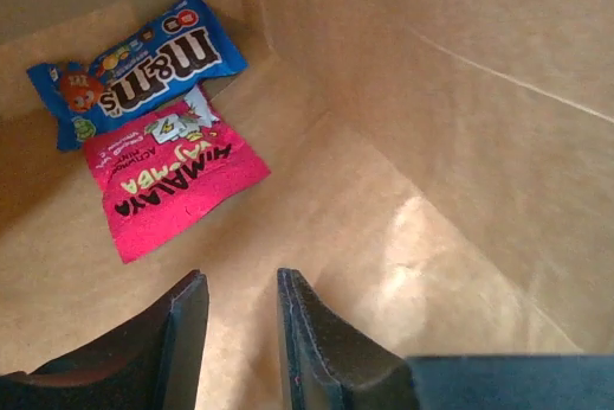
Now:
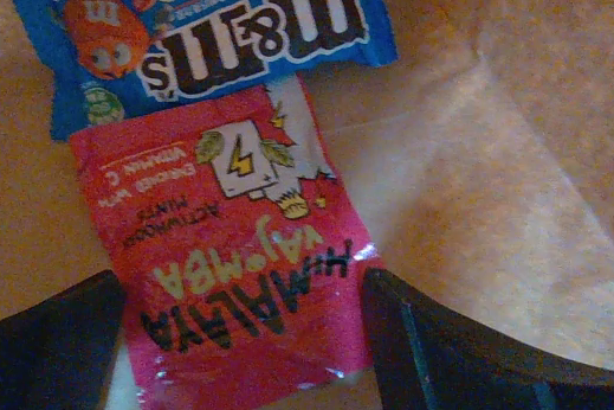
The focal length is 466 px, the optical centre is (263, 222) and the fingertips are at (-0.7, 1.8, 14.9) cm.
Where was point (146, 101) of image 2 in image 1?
[106, 118]
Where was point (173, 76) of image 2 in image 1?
[117, 101]
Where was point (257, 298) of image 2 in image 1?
[174, 178]
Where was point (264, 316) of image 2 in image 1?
[178, 185]
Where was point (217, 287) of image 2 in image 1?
[154, 182]
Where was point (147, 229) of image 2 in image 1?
[118, 167]
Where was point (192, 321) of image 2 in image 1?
[140, 199]
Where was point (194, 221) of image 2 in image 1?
[142, 158]
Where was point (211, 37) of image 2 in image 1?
[135, 78]
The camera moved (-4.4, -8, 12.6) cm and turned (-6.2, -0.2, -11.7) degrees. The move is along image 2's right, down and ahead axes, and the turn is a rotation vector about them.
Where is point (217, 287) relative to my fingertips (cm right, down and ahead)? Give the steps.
In image 1: (154, 182)
Lens distortion: small
Corrected for the turn = (154, 182) rotated by (6.2, 0.2, 11.7) degrees = (170, 109)
Shift in y = 109 - 287 = -178 px
Pixels from centre = 109 - 222 = -113 px
Depth = (focal length · move down - pixels from centre · move ahead) / shift = (466 · (-8) - (-113) · 12.6) / (-178) = (-3728 - (-1423.8)) / (-178) = -2304.2 / (-178) = 12.9 cm
Right of the camera = (x - centre x) · depth / focal length = (217 - 263) · 12.9 / 466 = -1.3 cm
Down from the camera = (y - centre y) · depth / focal length = (287 - 222) · 12.9 / 466 = 1.8 cm
Offset = (right, down, depth) - fingertips = (-1.3, 1.8, 12.9) - (-0.7, 1.8, 14.9) = (-0.6, 0.0, -2.0) cm
Between the fingers? maybe
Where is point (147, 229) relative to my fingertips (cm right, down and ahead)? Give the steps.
In image 1: (118, 167)
Lens distortion: small
Corrected for the turn = (118, 167) rotated by (6.2, 0.2, 11.7) degrees = (136, 86)
Shift in y = 86 - 229 = -143 px
Pixels from centre = 86 - 222 = -136 px
Depth = (focal length · move down - pixels from centre · move ahead) / shift = (466 · (-8) - (-136) · 12.6) / (-143) = (-3728 - (-1713.6)) / (-143) = -2014.4 / (-143) = 14.1 cm
Right of the camera = (x - centre x) · depth / focal length = (147 - 263) · 14.1 / 466 = -3.5 cm
Down from the camera = (y - centre y) · depth / focal length = (229 - 222) · 14.1 / 466 = 0.2 cm
Offset = (right, down, depth) - fingertips = (-3.5, 0.2, 14.1) - (-0.7, 1.8, 14.9) = (-2.8, -1.6, -0.8) cm
Between the fingers? maybe
